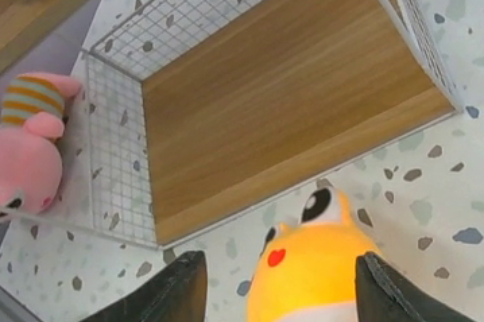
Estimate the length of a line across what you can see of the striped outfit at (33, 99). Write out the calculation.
True size ≈ 6.8 cm
Edge pixels: (1, 102), (62, 97)
Apparent size = √((62 - 1)² + (102 - 97)²) = 61 px
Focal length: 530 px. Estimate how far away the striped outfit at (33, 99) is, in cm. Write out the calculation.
Distance = focal length · true size / apparent size = 530 · 6.8 / 61 = 59.1 cm
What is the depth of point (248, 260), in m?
0.449
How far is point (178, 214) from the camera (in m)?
0.490
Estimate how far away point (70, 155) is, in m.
0.634
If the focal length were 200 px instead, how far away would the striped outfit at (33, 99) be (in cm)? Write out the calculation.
Distance = focal length · true size / apparent size = 200 · 6.8 / 61 = 22.3 cm
